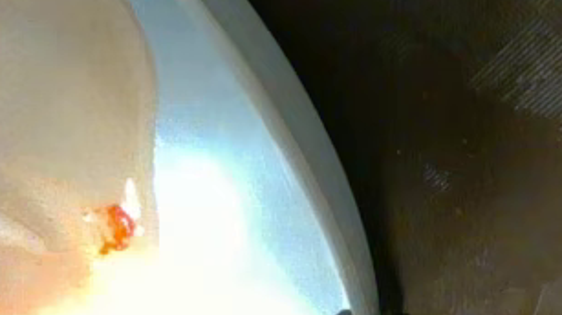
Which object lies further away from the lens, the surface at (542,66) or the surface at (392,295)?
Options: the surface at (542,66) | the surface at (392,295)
the surface at (392,295)
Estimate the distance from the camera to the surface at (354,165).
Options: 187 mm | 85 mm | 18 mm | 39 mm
85 mm
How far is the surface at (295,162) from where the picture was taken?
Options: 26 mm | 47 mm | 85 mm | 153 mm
85 mm
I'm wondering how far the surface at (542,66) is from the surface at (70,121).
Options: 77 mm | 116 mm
77 mm
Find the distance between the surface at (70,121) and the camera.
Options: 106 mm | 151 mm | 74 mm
106 mm
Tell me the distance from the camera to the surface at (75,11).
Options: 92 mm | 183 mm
92 mm
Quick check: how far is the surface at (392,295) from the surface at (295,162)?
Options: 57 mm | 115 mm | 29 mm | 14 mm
29 mm
